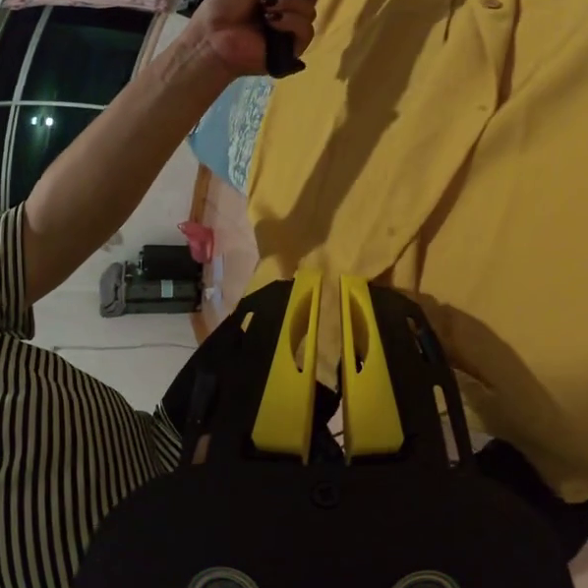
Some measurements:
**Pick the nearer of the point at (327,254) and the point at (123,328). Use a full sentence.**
Of the two, the point at (327,254) and the point at (123,328), the one nearest the camera is the point at (327,254).

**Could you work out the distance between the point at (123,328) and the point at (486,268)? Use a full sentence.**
The Euclidean distance from the point at (123,328) to the point at (486,268) measures 363.8 centimetres.

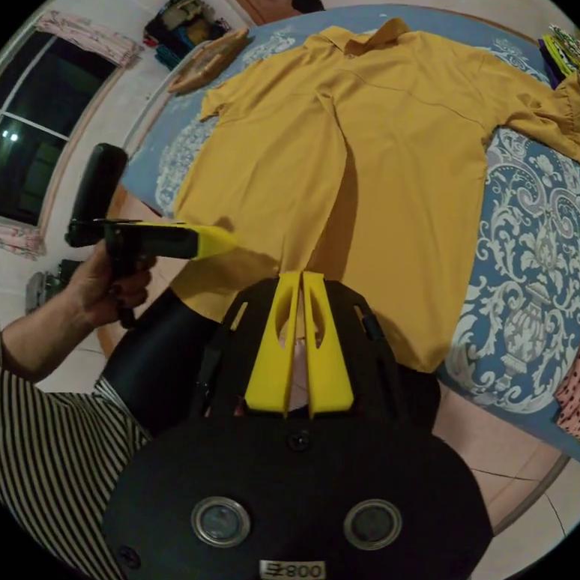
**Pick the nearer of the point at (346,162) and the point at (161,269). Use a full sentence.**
Of the two, the point at (346,162) and the point at (161,269), the one nearest the camera is the point at (346,162).

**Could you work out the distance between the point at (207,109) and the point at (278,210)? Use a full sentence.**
The Euclidean distance from the point at (207,109) to the point at (278,210) measures 68.1 centimetres.

